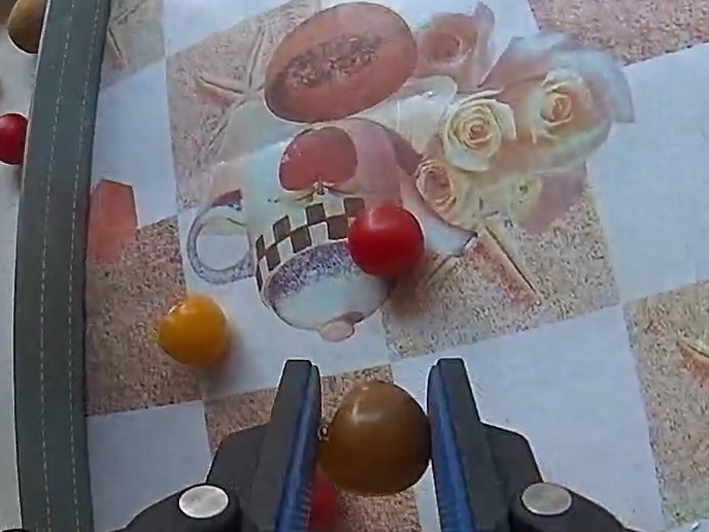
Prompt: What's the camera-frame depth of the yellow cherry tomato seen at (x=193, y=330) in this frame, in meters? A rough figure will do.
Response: 0.18 meters

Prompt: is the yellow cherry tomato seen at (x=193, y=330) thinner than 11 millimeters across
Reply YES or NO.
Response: NO

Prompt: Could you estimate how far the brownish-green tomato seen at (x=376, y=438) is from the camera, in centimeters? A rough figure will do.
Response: 11 centimeters

